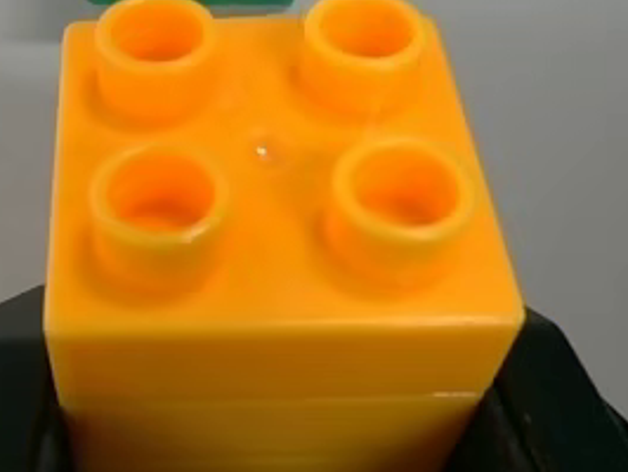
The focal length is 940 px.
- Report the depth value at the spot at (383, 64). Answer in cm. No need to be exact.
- About 7 centimeters
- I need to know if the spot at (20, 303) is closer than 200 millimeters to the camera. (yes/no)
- Yes
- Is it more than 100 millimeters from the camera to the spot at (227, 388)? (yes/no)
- No
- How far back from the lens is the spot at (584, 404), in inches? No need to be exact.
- About 3 inches
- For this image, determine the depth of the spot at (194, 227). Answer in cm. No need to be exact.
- About 6 centimeters
